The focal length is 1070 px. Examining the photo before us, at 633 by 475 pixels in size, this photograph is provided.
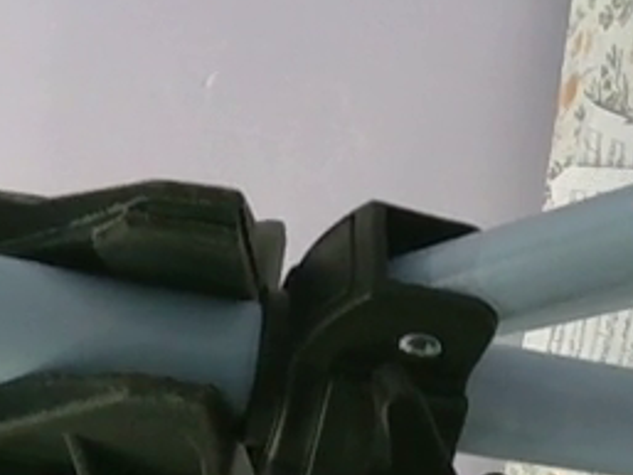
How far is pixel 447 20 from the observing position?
0.915 m

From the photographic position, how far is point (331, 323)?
0.486 ft

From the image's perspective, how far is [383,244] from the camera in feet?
0.485

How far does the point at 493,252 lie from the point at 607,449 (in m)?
0.047

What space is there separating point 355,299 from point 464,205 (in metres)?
0.757

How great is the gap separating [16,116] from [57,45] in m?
0.065

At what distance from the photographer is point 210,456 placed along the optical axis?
0.499ft

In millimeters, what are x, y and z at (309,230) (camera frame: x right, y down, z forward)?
(-4, -4, 871)

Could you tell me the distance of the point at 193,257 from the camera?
0.498ft

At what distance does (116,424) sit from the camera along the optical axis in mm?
152

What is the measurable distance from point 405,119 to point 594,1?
0.178 meters

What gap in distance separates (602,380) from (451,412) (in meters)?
0.034

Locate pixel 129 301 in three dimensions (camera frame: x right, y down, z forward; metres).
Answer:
(-0.027, 0.010, 0.160)

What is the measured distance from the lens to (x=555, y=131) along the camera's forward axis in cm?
85.4

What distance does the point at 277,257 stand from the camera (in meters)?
0.179

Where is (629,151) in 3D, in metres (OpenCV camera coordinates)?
(0.204, -0.056, 0.688)

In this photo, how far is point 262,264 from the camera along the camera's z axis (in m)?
0.163
